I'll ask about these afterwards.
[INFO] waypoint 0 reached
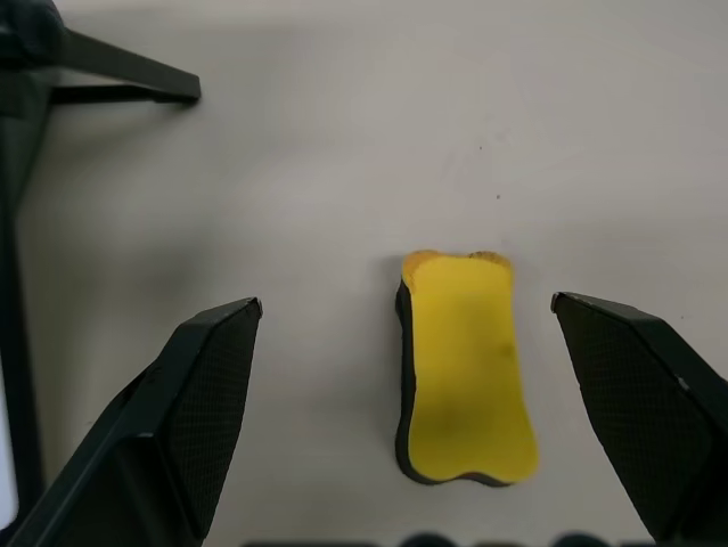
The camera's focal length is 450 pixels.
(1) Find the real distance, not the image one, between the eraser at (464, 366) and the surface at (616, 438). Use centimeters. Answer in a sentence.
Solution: The distance is about 5.6 centimetres.
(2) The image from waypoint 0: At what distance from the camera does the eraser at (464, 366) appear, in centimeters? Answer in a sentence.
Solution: The depth is 13.4 centimetres.
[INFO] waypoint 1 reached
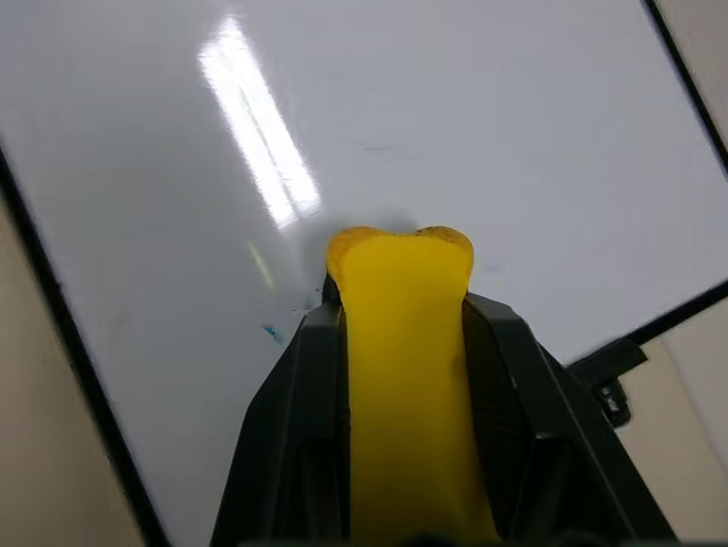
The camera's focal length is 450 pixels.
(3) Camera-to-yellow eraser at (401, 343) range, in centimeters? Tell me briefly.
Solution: About 8.9 centimetres from the camera.
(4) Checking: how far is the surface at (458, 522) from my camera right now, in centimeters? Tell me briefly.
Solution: Close to 7.8 centimetres.
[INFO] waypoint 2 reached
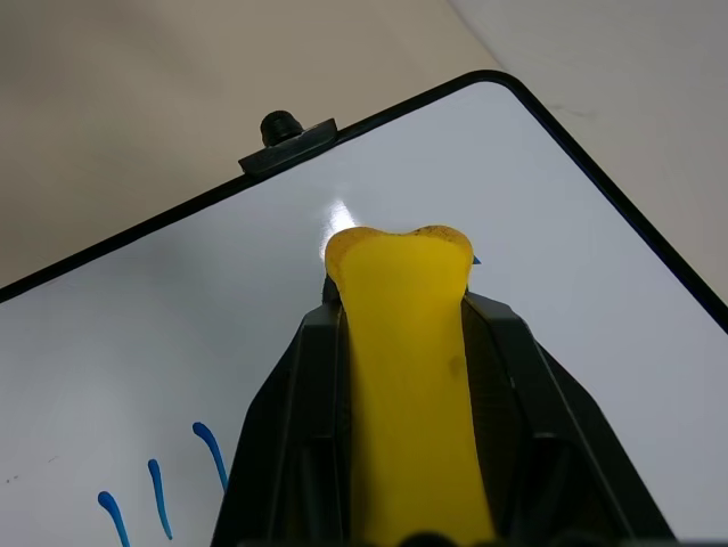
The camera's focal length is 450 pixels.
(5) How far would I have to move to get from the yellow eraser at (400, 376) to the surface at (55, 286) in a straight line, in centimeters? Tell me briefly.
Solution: Roughly 10.7 centimetres.
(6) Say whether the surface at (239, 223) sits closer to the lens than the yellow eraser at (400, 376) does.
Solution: No.
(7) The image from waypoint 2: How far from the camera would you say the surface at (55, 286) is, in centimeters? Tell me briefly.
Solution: 12.9 centimetres or so.
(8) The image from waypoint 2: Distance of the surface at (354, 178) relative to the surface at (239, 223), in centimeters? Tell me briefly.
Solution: 3.6 centimetres or so.
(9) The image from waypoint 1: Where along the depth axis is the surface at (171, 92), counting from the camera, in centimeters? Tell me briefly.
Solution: Somewhere near 10.0 centimetres.
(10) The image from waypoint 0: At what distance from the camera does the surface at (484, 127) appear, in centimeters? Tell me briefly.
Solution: Close to 20.4 centimetres.
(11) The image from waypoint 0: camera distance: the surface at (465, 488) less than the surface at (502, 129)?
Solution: Yes.
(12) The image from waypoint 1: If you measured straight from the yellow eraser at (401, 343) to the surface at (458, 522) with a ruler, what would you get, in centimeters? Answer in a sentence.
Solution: The distance is about 3.3 centimetres.
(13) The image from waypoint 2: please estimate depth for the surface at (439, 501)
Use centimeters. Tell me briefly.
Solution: About 8.0 centimetres.
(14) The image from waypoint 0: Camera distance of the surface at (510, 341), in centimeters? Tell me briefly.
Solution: Around 13.9 centimetres.
